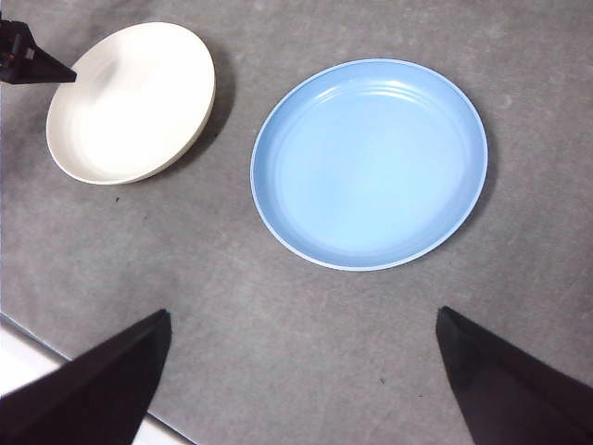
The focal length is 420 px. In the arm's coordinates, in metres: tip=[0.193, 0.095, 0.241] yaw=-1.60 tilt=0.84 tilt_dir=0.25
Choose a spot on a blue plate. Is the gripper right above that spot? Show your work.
Blue plate: at (371, 162)
Spot straight below the gripper: (388, 377)
Error right in the image ≈ 0.000 m
Error up in the image ≈ 0.181 m
Image right, in the arm's axes = (cos(yaw), sin(yaw)) = (cos(-1.60), sin(-1.60)) = (-0.029, -1.000)
Image up, in the arm's axes = (-sin(yaw), cos(yaw)) = (1.000, -0.029)
Move = error right * image right + error up * image up = 0.000 * (-0.029, -1.000) + 0.181 * (1.000, -0.029) = (0.181, -0.005) m
New position = tip + move = (0.193, 0.095) + (0.181, -0.005) = (0.374, 0.090) m
Distance to move = sqrt(0.181^2 + (-0.005)^2) = 0.181 m
Lined up (within 0.02 m)? 0.181 >= 0.02, so no
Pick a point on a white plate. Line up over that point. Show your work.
White plate: at (131, 103)
Spot straight below the gripper: (388, 377)
Error right in the image ≈ -0.261 m
Error up in the image ≈ 0.292 m
Image right, in the arm's axes = (cos(yaw), sin(yaw)) = (cos(-1.60), sin(-1.60)) = (-0.029, -1.000)
Image up, in the arm's axes = (-sin(yaw), cos(yaw)) = (1.000, -0.029)
Move = error right * image right + error up * image up = -0.261 * (-0.029, -1.000) + 0.292 * (1.000, -0.029) = (0.300, 0.253) m
New position = tip + move = (0.193, 0.095) + (0.300, 0.253) = (0.493, 0.348) m
Distance to move = sqrt(0.300^2 + 0.253^2) = 0.392 m
Already lined up (within 0.02 m)? 0.392 >= 0.02, so no
